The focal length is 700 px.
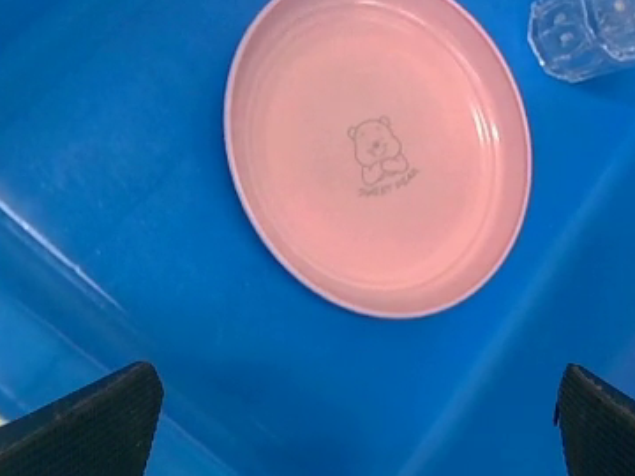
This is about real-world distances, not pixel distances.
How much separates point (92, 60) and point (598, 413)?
0.31m

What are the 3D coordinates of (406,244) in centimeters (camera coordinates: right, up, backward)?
(5.1, -0.4, -39.6)

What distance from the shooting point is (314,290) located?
366mm

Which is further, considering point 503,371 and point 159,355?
point 503,371

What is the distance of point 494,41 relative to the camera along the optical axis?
1.525 ft

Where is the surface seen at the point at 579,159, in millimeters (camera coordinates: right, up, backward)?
(186, 56, -481)

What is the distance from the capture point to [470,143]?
42.3 centimetres

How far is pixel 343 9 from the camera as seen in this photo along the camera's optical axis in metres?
0.39

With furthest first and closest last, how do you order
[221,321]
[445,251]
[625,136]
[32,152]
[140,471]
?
[625,136] → [445,251] → [221,321] → [32,152] → [140,471]

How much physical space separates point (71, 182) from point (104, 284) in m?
0.05

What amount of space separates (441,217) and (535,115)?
0.398ft

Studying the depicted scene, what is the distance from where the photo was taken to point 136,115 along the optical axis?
1.191 ft

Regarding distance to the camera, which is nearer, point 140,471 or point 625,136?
point 140,471

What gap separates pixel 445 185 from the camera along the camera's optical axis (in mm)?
413

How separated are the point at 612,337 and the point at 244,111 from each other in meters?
0.24

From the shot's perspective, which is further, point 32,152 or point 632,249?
point 632,249

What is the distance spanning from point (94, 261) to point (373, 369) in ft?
0.53

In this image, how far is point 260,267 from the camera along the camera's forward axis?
0.38 meters

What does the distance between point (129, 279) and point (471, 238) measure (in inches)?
7.69

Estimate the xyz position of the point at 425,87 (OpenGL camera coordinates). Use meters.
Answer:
(0.065, 0.088, -0.414)

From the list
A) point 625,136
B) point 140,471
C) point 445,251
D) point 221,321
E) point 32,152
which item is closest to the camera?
point 140,471

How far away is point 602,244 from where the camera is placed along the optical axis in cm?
44.3

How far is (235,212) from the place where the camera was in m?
0.38
